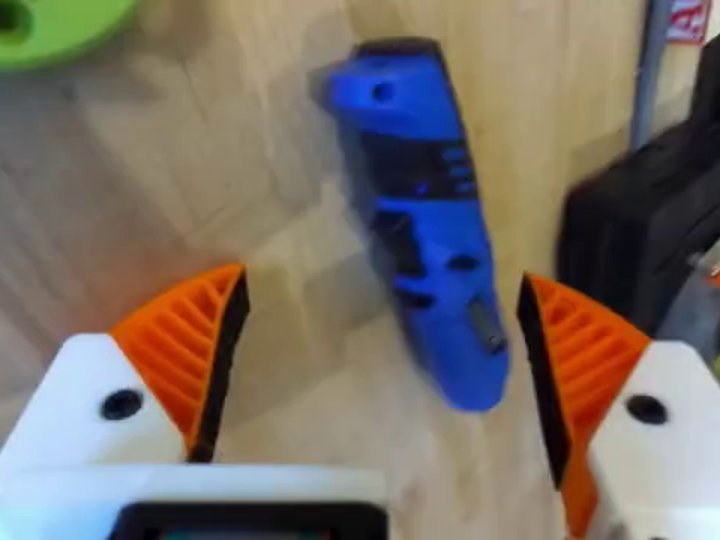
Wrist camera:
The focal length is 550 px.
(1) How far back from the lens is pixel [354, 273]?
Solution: Roughly 24.6 cm
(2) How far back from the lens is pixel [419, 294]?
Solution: Roughly 23.0 cm
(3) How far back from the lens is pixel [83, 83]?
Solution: Roughly 14.6 cm
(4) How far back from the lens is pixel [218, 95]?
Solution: Roughly 17.2 cm
